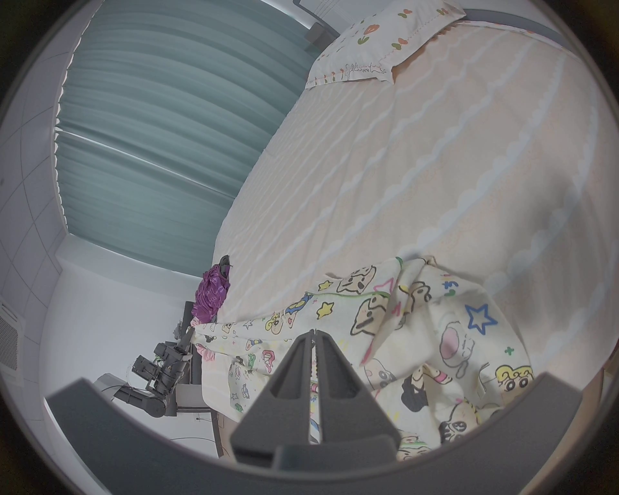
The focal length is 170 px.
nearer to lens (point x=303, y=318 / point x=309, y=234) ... point x=303, y=318
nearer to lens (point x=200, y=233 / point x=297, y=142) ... point x=297, y=142
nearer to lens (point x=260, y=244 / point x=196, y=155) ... point x=260, y=244
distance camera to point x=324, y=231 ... 28.2 cm
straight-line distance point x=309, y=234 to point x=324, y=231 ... 4.3 cm
